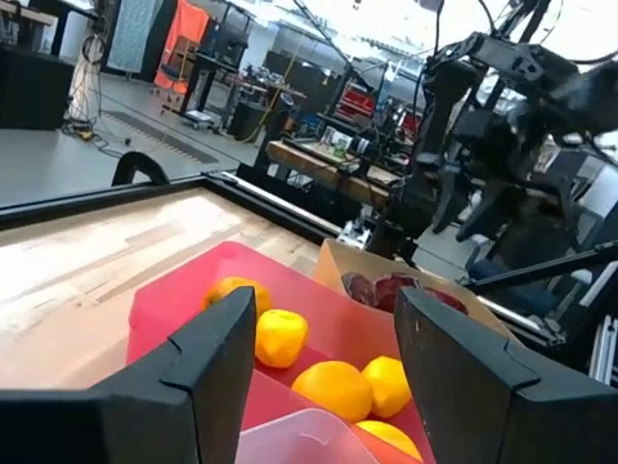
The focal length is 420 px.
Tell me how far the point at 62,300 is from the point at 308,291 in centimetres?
23.3

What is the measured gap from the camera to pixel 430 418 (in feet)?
0.283

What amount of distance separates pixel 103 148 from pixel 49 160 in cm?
73.6

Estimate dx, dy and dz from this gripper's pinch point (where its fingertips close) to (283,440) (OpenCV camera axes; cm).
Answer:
(-2.1, 10.9, 14.6)

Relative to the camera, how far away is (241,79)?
5344 millimetres

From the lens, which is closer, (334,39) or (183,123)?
(334,39)

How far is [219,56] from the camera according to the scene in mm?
5317

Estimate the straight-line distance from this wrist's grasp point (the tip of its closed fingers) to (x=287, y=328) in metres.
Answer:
0.279

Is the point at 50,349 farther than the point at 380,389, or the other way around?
the point at 380,389

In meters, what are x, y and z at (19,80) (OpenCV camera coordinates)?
(-2.176, -1.140, 3.031)

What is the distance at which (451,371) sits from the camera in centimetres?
7.7

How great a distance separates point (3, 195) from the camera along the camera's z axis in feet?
7.321

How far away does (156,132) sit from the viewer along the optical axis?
4808mm

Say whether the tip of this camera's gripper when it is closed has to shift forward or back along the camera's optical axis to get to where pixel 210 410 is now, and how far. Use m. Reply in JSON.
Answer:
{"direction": "back", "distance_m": 0.043}

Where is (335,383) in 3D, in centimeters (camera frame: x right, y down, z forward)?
(2.0, 11.8, 32.6)

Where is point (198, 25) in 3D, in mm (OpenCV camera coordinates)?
(-1416, -2655, 5294)

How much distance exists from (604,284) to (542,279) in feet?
0.311

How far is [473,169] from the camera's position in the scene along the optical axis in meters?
0.498

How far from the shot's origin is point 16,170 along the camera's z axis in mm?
2549

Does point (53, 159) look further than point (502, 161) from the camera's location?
Yes

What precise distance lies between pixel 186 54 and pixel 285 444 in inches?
235.60

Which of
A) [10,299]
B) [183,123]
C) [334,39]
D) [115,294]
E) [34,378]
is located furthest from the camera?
[183,123]

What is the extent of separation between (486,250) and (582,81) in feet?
8.767

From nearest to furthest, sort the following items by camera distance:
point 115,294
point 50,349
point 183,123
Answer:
point 50,349 → point 115,294 → point 183,123

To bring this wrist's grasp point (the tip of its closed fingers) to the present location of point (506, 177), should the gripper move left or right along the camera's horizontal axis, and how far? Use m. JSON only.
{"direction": "right", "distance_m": 0.211}

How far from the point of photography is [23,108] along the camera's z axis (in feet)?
10.316

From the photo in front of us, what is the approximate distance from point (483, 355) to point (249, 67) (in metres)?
5.655
